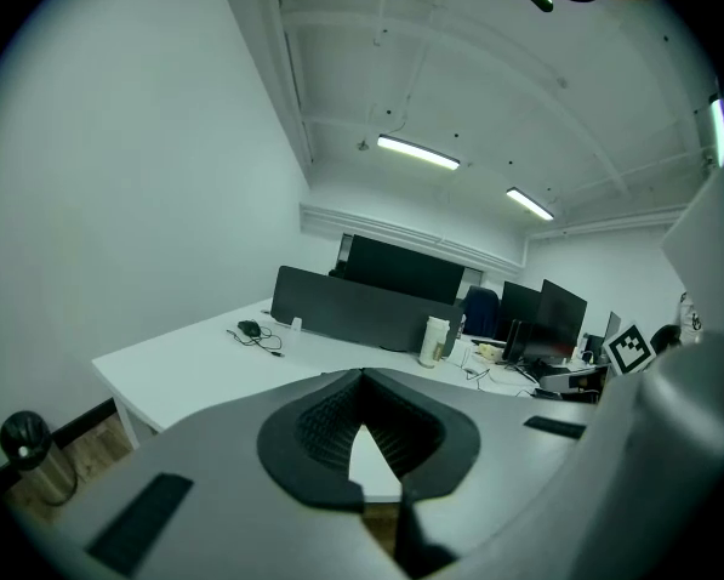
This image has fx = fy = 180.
How far back from point (398, 129) is point (505, 255) along the optical axis?
(A) 0.6 m (B) 0.9 m (C) 1.4 m (D) 0.3 m
C
How far back from point (491, 149) is point (449, 205) along the optical axis?
(A) 0.8 m (B) 0.5 m (C) 0.3 m (D) 1.3 m
D
How far back from point (485, 138) is point (506, 208) along the optical axis?
(A) 2.3 m (B) 0.4 m (C) 0.7 m (D) 1.3 m
D
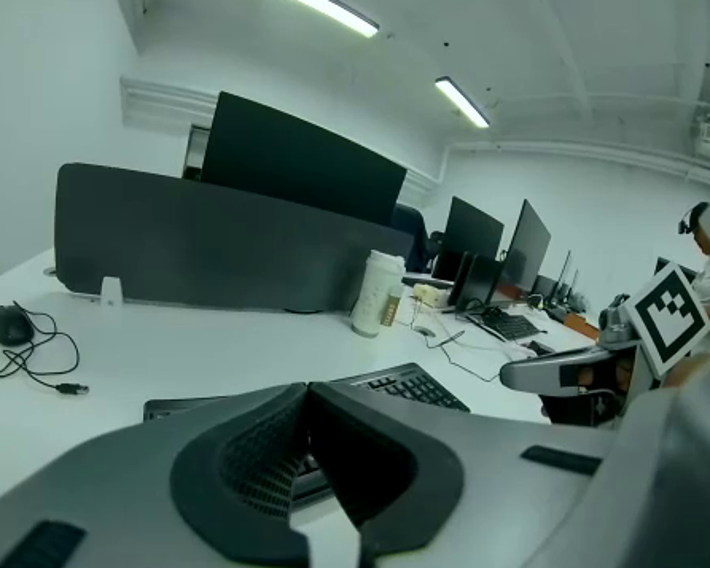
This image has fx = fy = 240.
How far back from point (169, 373) is point (277, 104) along the optical axis?
(A) 2.3 m (B) 3.8 m
A
How far back from point (524, 225) is point (373, 50) along the optical axis?
(A) 1.7 m (B) 0.8 m (C) 0.4 m (D) 0.2 m
A
